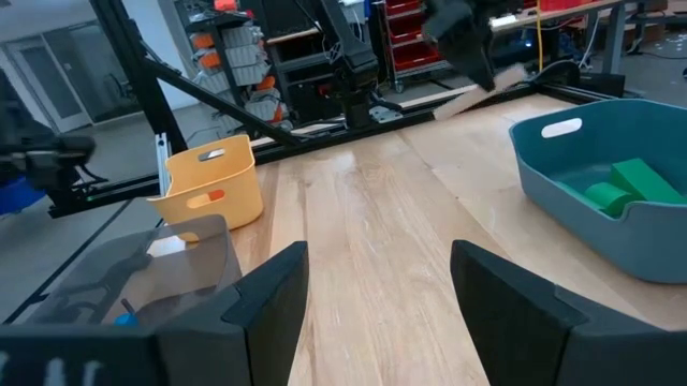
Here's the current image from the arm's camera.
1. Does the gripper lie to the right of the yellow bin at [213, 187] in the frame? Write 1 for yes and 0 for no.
1
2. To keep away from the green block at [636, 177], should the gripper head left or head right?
left
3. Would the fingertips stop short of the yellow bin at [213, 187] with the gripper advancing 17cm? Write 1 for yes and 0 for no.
1
